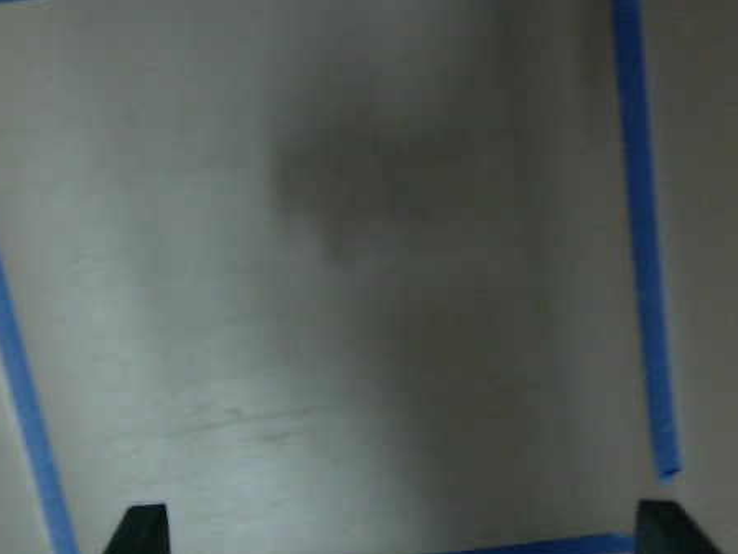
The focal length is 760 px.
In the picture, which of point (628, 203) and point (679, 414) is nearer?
point (628, 203)

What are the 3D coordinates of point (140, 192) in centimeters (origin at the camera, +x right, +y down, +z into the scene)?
(-8.3, -3.1, 27.4)

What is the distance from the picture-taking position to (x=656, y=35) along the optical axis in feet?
0.876

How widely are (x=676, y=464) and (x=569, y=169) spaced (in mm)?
127

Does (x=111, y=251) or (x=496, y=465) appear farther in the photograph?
(x=496, y=465)

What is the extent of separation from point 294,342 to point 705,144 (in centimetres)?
16.7

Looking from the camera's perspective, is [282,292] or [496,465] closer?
[282,292]

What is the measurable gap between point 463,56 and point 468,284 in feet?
0.273

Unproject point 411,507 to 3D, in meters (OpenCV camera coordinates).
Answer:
(0.017, 0.091, 0.311)

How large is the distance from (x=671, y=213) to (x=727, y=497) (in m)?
0.120

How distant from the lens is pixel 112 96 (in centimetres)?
26.5

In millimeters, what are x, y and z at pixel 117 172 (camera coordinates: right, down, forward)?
(-91, -38, 272)

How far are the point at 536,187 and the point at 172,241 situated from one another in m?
0.135

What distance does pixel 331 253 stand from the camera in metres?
0.283

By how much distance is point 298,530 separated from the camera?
0.311m

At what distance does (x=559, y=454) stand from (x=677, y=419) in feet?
0.157

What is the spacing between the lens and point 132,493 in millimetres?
304

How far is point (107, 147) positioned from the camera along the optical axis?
0.269 m

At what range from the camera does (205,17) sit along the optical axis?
0.851 feet

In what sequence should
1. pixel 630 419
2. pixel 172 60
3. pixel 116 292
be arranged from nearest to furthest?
pixel 172 60
pixel 116 292
pixel 630 419

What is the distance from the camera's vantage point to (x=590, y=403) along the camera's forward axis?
0.993 ft

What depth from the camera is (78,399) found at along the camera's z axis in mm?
294

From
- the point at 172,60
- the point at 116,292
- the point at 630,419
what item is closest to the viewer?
the point at 172,60
